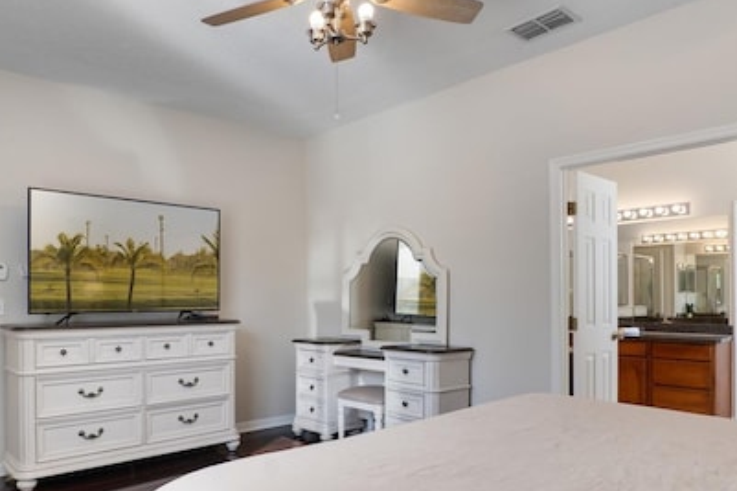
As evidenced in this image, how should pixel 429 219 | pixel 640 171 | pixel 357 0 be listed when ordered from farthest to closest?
pixel 640 171 → pixel 429 219 → pixel 357 0

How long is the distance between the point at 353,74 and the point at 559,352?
2.26 m

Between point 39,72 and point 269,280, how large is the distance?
2.38 metres

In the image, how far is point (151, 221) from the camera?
13.1 ft

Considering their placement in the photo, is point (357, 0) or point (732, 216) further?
point (732, 216)

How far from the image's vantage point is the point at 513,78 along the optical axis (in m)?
3.86

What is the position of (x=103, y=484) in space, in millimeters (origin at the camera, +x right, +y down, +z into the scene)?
(-1649, 1488, 3141)

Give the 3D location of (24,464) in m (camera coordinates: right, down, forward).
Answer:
(-2.04, 1.29, 2.95)

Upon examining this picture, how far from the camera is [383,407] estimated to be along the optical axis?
150 inches

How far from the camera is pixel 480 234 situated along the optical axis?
398 centimetres

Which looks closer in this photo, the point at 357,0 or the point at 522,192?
the point at 357,0

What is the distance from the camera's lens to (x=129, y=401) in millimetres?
3425

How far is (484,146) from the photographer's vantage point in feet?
13.1

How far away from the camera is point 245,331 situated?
4729mm

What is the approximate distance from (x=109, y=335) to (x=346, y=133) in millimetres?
2669

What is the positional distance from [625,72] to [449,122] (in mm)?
1189

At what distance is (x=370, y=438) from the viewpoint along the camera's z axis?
63.7 inches

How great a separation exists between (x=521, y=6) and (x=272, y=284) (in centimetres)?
296

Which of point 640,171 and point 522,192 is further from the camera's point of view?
point 640,171

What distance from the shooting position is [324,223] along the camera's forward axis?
16.8 ft

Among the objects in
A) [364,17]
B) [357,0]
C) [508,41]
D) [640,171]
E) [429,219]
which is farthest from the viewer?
[640,171]

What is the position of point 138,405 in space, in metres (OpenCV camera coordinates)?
(-1.55, 1.08, 3.47)

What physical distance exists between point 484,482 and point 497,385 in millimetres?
2576
